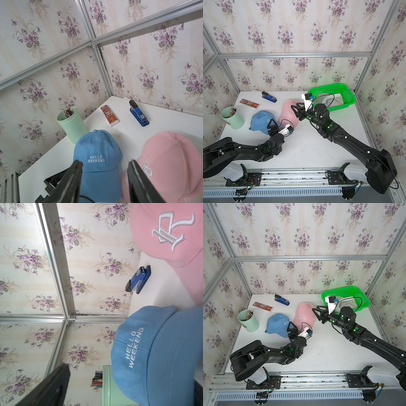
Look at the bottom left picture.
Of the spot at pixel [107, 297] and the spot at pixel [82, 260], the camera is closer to the spot at pixel [82, 260].
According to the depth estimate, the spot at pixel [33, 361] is 60.4 cm from the camera.
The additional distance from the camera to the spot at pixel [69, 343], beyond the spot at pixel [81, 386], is 14.5 cm.
